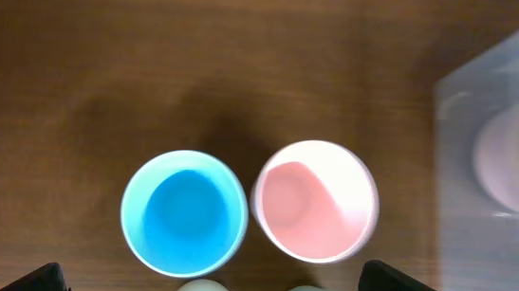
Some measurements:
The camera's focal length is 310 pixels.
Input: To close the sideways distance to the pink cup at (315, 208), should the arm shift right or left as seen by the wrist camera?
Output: right
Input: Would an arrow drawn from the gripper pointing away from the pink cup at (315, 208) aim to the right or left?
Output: left
